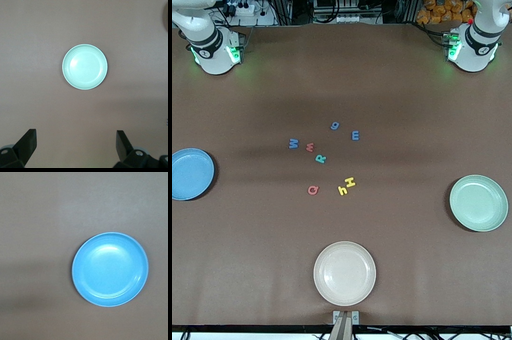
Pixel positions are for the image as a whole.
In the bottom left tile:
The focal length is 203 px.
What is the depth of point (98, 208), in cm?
51.5
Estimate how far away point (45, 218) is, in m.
0.522
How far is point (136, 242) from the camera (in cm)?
50.9
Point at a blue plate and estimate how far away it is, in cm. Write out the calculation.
Location: (110, 269)
Endpoints: (72, 269), (148, 269)
Span in pixels = 148 − 72 = 76 px
Physical span ≈ 19.9 cm
Distance = focal length × physical span / span in pixels = 203 × 19.9 / 76 = 53.2 cm
